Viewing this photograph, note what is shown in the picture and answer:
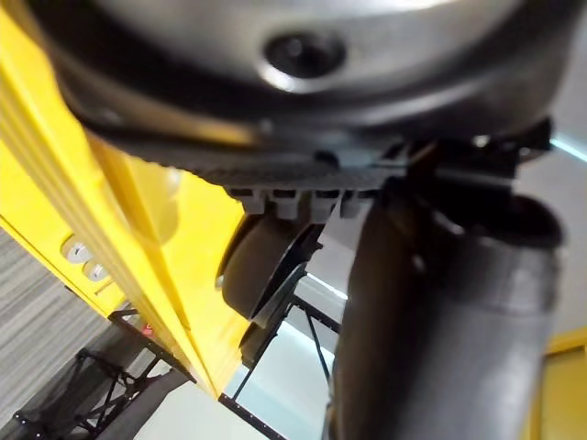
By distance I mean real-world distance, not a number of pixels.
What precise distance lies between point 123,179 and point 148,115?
2.47 inches

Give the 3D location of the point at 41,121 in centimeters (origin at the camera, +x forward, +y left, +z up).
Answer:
(7.8, 7.7, 3.3)

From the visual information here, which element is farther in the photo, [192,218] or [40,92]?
[192,218]

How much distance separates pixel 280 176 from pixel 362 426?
62 millimetres

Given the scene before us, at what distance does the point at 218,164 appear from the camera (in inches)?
2.51

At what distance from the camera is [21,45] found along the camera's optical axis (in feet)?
0.214

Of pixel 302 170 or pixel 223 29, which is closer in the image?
pixel 223 29

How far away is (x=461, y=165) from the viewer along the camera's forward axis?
5.1cm

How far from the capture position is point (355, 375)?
0.064 meters

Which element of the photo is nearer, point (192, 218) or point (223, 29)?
point (223, 29)

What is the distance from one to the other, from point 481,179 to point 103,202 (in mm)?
125

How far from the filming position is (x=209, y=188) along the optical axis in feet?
0.481

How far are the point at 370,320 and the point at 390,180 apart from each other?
3.1 centimetres

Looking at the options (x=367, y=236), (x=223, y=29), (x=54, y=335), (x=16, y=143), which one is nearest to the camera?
(x=223, y=29)

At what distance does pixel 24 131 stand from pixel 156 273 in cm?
9.6

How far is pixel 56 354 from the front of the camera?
136.5 centimetres

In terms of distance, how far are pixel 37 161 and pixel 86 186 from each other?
1.8 centimetres

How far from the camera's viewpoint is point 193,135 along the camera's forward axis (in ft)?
0.176

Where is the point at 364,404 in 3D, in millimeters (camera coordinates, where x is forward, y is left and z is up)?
(60, -13, -37)

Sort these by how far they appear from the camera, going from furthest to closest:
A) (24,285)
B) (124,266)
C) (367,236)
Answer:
(24,285)
(124,266)
(367,236)

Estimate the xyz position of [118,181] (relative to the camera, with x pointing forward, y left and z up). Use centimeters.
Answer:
(10.2, 7.0, 2.0)

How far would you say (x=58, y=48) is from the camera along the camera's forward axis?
0.146ft

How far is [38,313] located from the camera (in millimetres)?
1111
